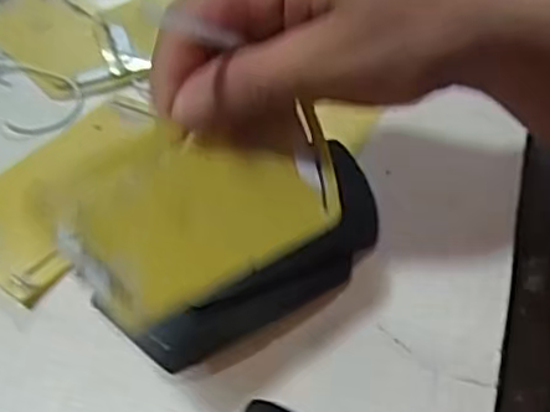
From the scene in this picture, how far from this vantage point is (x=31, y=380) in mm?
301

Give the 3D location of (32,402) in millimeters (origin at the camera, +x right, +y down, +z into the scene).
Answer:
(-91, 74, 295)

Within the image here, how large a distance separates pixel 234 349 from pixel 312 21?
0.13m

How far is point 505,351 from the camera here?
315mm

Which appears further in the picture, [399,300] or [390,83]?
[399,300]

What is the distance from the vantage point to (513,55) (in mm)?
275

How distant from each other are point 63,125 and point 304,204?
158 millimetres

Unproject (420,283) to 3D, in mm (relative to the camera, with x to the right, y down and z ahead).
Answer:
(63, 34, 336)

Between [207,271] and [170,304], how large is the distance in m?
0.02

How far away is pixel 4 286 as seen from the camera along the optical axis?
0.33 meters

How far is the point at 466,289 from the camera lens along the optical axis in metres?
0.33

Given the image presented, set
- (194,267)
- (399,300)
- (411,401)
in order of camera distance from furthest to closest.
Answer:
(399,300) > (411,401) > (194,267)

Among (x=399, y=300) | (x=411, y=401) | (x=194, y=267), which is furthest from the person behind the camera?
(x=399, y=300)

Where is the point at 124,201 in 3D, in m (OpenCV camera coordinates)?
(-0.049, -0.001, 0.256)

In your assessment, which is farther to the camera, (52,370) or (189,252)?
(52,370)

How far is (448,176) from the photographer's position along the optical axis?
37.2 cm

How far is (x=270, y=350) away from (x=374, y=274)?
2.30 inches

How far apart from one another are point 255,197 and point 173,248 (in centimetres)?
3.6

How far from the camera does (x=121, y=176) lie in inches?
10.16

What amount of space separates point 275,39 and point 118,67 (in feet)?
0.54

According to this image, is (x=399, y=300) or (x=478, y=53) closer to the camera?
(x=478, y=53)

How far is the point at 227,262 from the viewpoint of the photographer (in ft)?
0.87

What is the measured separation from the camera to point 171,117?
0.890 feet
